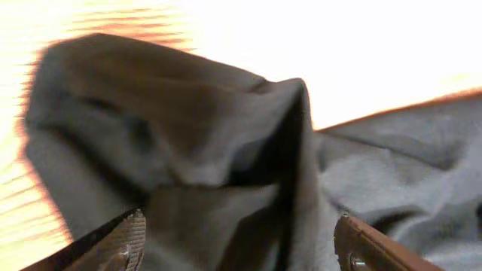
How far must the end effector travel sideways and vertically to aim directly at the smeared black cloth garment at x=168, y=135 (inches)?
1.8 inches left, then 0.2 inches up.
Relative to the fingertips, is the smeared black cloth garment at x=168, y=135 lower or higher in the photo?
Higher.
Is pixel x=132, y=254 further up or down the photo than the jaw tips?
Down.
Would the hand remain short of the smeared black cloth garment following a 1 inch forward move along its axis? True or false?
True.
